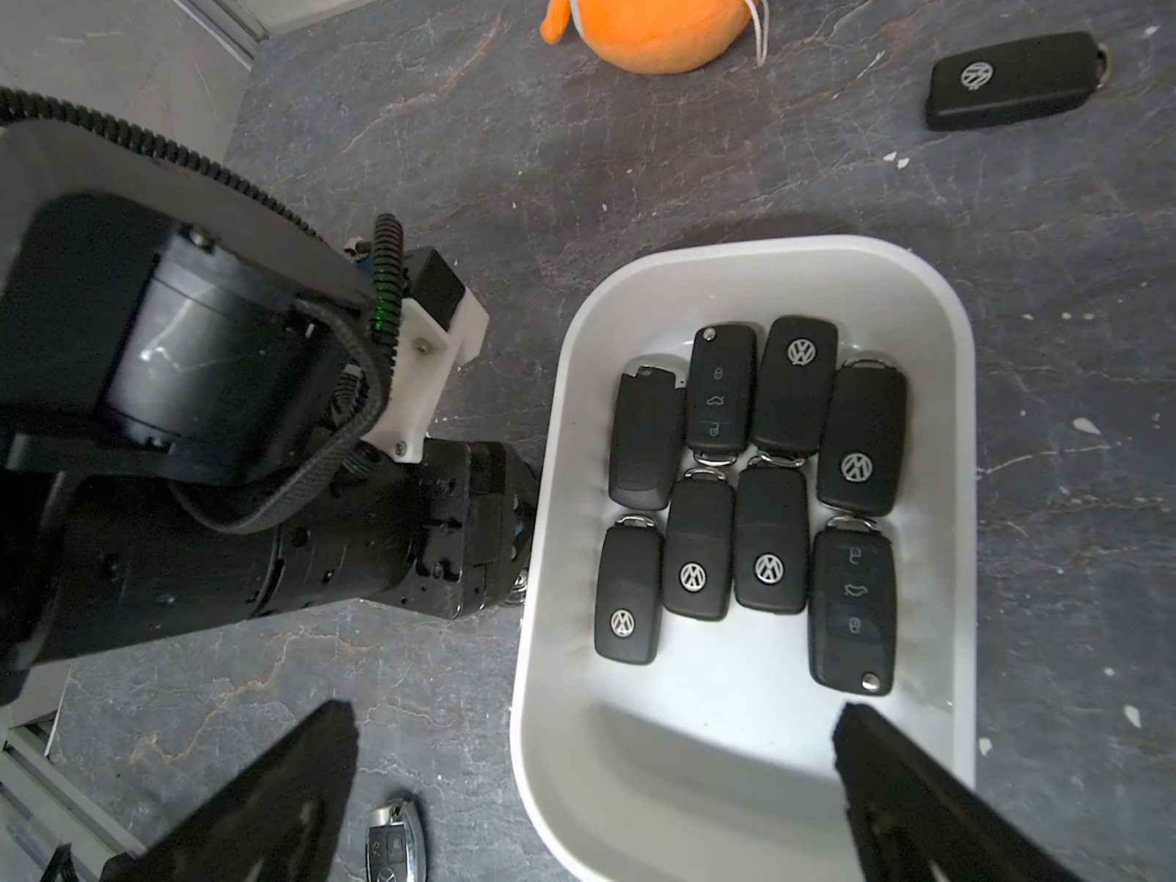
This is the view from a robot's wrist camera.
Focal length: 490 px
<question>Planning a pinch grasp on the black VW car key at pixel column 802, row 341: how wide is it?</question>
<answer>about 3.2 cm</answer>
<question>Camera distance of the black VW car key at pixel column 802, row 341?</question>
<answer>about 23.9 cm</answer>
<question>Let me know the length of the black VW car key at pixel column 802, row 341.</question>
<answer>about 6.5 cm</answer>
